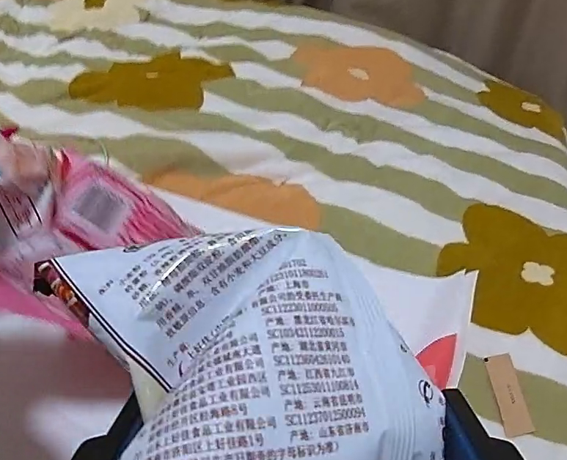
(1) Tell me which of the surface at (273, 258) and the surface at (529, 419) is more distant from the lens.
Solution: Between the surface at (529, 419) and the surface at (273, 258), the one that lies farther from the camera is the surface at (529, 419).
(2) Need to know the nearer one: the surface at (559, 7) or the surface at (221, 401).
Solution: In the comparison between the surface at (559, 7) and the surface at (221, 401), the closer to the camera is the surface at (221, 401).
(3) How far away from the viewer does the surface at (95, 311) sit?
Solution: Relative to the camera, the surface at (95, 311) sits at a depth of 10.4cm.
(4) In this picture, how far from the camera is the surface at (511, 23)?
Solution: The camera is separated from the surface at (511, 23) by 102.0cm.
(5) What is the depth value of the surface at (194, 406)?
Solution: From the look of it, the surface at (194, 406) is 8.0cm from the camera.
